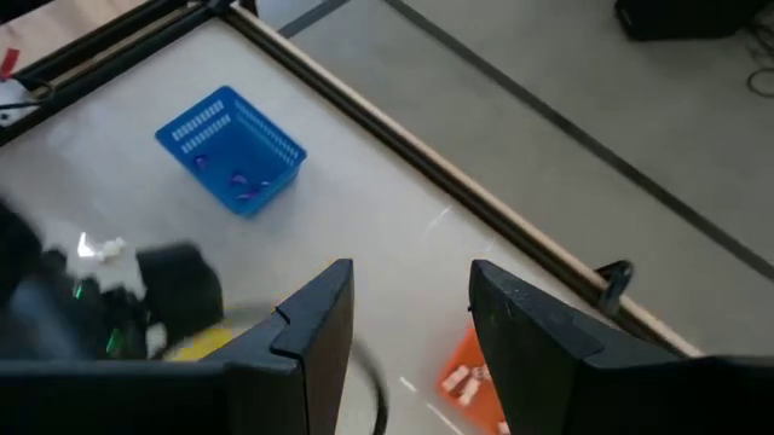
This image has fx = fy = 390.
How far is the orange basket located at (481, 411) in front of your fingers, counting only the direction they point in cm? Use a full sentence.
Counting only the direction the gripper points, the orange basket is ahead of the jaw tips by 23.1 centimeters.
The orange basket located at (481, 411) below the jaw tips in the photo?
Yes.
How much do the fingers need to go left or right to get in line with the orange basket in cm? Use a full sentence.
Compared with the fingertips, the orange basket sits off to the side by 9.6 centimeters to the right.
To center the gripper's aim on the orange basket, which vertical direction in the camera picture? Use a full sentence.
In this camera frame, the fingers aim at the orange basket once they move down.
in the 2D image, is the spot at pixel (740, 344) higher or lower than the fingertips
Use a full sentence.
In the 2D image, the spot at pixel (740, 344) appears lower than the fingertips.
